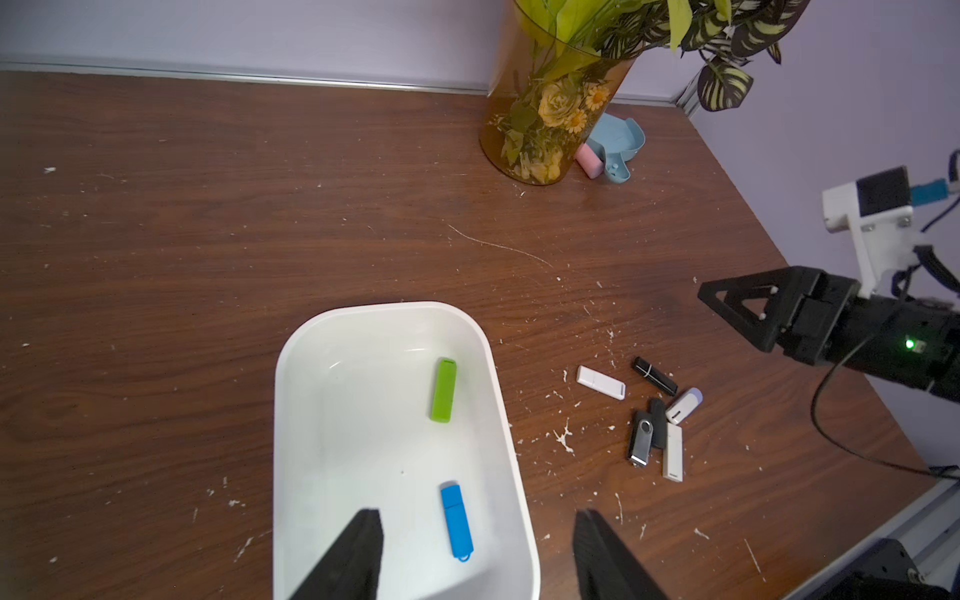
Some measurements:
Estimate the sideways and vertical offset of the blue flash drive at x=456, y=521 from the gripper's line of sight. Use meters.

Left: 0.020 m, down: 0.182 m.

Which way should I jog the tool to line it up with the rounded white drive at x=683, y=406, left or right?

Right.

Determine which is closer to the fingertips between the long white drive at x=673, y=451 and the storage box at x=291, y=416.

The storage box.

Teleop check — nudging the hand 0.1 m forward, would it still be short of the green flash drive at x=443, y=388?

Yes.

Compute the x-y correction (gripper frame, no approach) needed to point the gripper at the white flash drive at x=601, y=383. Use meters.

Right: 0.136 m, down: 0.143 m.

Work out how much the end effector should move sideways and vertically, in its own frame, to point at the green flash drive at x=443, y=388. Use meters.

Left: 0.035 m, down: 0.116 m.

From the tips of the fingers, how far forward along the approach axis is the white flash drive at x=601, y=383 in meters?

0.243 m.

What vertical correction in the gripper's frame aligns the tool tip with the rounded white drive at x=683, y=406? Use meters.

Down: 0.175 m.

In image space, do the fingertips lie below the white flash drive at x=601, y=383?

Yes.

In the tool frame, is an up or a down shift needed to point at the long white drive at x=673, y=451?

Down.

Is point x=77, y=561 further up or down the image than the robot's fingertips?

Down.

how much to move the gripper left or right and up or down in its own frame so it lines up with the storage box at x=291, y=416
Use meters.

Left: 0.146 m, down: 0.093 m.

